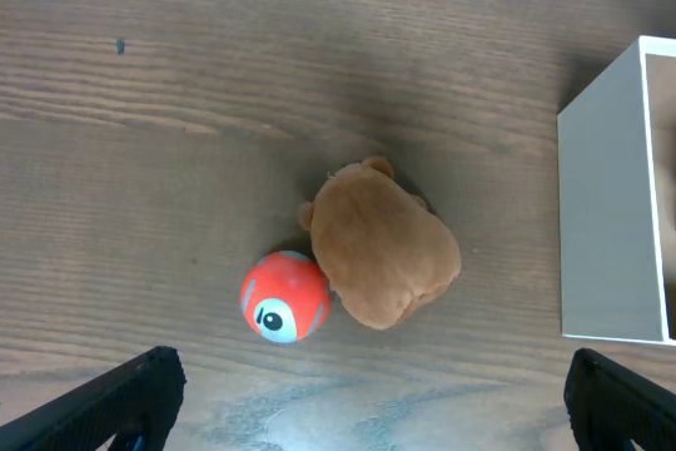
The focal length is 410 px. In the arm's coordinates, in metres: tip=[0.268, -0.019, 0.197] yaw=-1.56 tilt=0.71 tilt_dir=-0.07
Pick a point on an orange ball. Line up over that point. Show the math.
Orange ball: pixel (286, 301)
Spot straight below the gripper: (344, 343)
Offset right in the image ≈ -0.038 m
Offset up in the image ≈ 0.025 m
Image right, in the arm's axes = (cos(yaw), sin(yaw)) = (cos(-1.56), sin(-1.56)) = (0.011, -1.000)
Image up, in the arm's axes = (-sin(yaw), cos(yaw)) = (1.000, 0.011)
Move = offset right × image right + offset up × image up = -0.038 × (0.011, -1.000) + 0.025 × (1.000, 0.011) = (0.025, 0.038) m
New position = tip + move = (0.268, -0.019) + (0.025, 0.038) = (0.293, 0.019) m
Length of the move = √(0.025² + 0.038²) = 0.045 m
Lined up before moving (within 0.02 m)? 0.045 ≥ 0.02, so no
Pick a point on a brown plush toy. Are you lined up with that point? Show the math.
Brown plush toy: pixel (386, 251)
Spot straight below the gripper: (344, 343)
Offset right in the image ≈ 0.020 m
Offset up in the image ≈ 0.052 m
Image right, in the arm's axes = (cos(yaw), sin(yaw)) = (cos(-1.56), sin(-1.56)) = (0.011, -1.000)
Image up, in the arm's axes = (-sin(yaw), cos(yaw)) = (1.000, 0.011)
Move = offset right × image right + offset up × image up = 0.020 × (0.011, -1.000) + 0.052 × (1.000, 0.011) = (0.052, -0.019) m
New position = tip + move = (0.268, -0.019) + (0.052, -0.019) = (0.320, -0.038) m
Length of the move = √(0.052² + (-0.019)²) = 0.055 m
Lined up (within 0.02 m)? 0.055 ≥ 0.02, so no
